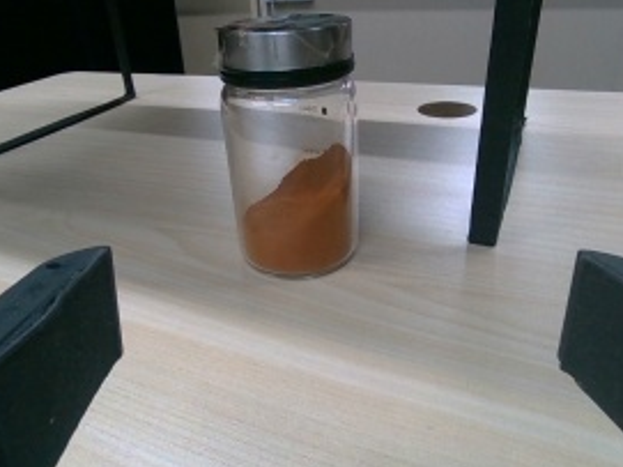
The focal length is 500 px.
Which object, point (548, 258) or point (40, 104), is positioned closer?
point (548, 258)

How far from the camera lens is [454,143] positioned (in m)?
0.42

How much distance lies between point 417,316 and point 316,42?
125 mm

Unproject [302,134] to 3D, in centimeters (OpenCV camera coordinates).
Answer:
(-0.4, -4.3, 21.8)

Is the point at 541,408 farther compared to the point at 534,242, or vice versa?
the point at 534,242

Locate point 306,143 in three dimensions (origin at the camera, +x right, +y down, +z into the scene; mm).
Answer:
(-2, -40, 221)

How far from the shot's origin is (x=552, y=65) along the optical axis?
1415 mm

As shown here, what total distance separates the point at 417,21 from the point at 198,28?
81.1 centimetres

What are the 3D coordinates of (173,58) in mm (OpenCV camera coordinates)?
(-428, -541, 1528)

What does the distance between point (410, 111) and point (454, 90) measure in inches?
3.71

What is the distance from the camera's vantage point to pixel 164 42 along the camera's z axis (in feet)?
4.91

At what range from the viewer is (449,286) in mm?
246

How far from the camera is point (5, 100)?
0.64m

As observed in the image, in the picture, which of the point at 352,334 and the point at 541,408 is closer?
the point at 541,408

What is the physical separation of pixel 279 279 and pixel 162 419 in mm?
96

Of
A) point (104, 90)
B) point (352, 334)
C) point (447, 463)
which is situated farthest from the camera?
point (104, 90)

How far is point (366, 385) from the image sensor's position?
19.2cm

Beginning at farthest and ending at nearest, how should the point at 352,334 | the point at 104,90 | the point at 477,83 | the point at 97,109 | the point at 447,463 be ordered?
the point at 477,83 > the point at 104,90 > the point at 97,109 > the point at 352,334 > the point at 447,463

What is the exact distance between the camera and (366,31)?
1.58m

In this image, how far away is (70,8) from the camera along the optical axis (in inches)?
54.32

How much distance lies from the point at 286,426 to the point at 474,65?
151.8 cm

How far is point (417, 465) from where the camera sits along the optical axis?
16.2 cm

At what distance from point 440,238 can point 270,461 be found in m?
0.17
